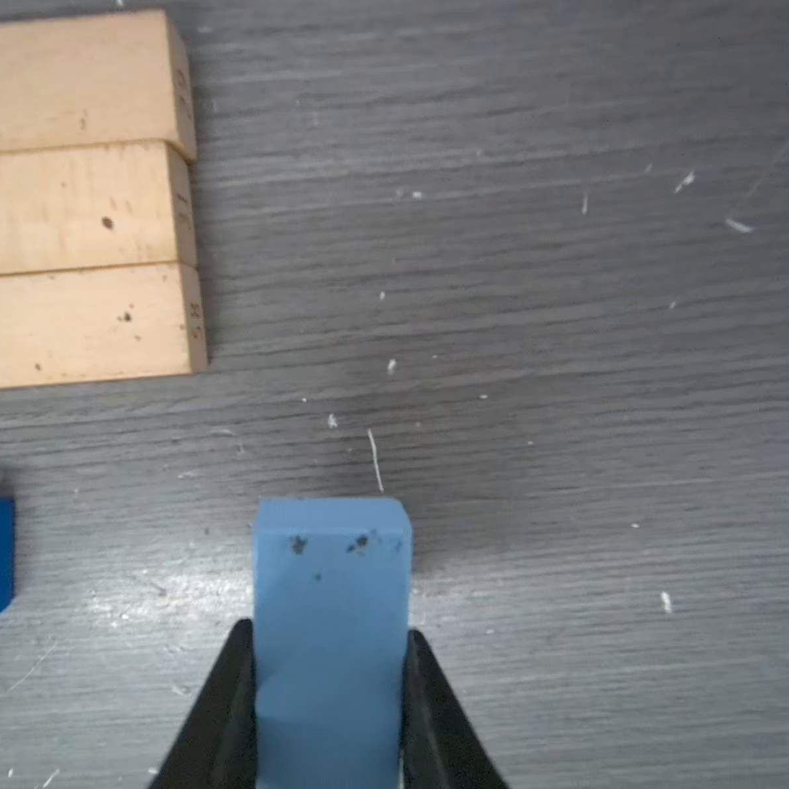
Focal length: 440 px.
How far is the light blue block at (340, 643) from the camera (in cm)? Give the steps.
True span ≈ 2.7 cm
Edge pixels: (254, 643), (406, 643)
Apparent span = 406 - 254 = 152 px
Distance from the camera = focal length · true span / apparent span = 440 · 2.7 / 152 = 7.8 cm
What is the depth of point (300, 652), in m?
0.078
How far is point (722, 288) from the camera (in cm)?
11.2
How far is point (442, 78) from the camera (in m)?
0.107
